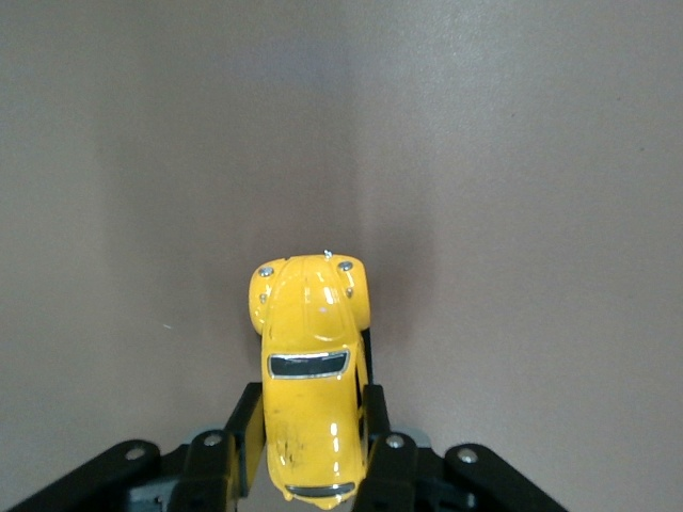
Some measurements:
[request] If I'm looking through this camera, how far away is pixel 70,346, in m?
[reply] The distance between the lens and pixel 70,346 is 0.188 metres.
[request] Give me the depth of the car @ 310,352. Give it in m.
[reply] The car @ 310,352 appears at a camera distance of 0.148 metres.
[request] Which is nearest the camera out of pixel 517,312 and pixel 319,392?
[reply] Depth-wise, of pixel 517,312 and pixel 319,392, the nearer is pixel 319,392.
[request] Need depth of pixel 419,38 from the camera. Give it in m.
[reply] From the lens, pixel 419,38 is about 0.164 metres away.
[request] What depth does the camera see pixel 566,125 at, in m?
[reply] The image puts pixel 566,125 at a depth of 0.163 metres.
[request] How much distance lies between pixel 419,38 and the car @ 310,352, point to point, in m?
[reply] The estimated distance from the car @ 310,352 to pixel 419,38 is 0.130 metres.
[request] What's the range from the camera to pixel 144,255, in m?
[reply] Pixel 144,255 appears at a camera distance of 0.181 metres.
[request] What distance separates pixel 648,138 from the camera, in m?
[reply] Seen from the camera, pixel 648,138 lies at a depth of 0.161 metres.
